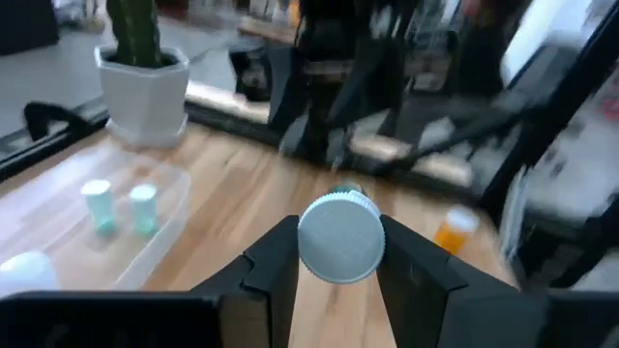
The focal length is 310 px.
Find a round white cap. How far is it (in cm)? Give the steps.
Pixel: (340, 237)
Edges: (312, 202), (372, 273)
Size in the image = sqrt((372 - 312)**2 + (273 - 202)**2) = 93 px
Actual size ~ 2.7 cm
Depth = focal length * actual size / size in the image = 310 * 2.7 / 93 = 9.0 cm
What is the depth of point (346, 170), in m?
0.629
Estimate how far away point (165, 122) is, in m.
0.532
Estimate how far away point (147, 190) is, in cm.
36.6
